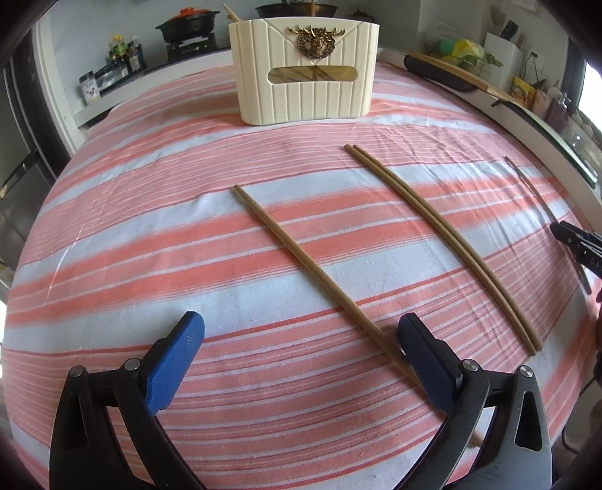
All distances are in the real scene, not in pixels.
Q: How much distance lies between the spot at <384, 249> and the spot at <317, 211>, point to point? A rough figure will do.
A: 0.05 m
Q: By what amount is the spot at <384, 249> deeper than the spot at <235, 374>? A rough figure will do.
A: 0.04 m
Q: Is the spot at <222, 319> in excess of 0.2 m from the lens? Return a boolean.
A: false
Q: Estimate the distance between the camera and the spot at <317, 95>. A rough figure will do.
A: 0.21 m
